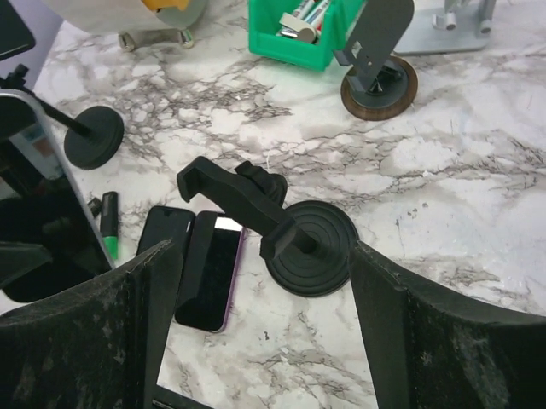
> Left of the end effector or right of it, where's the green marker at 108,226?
Confirmed: left.
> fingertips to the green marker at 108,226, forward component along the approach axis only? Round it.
8 inches more.
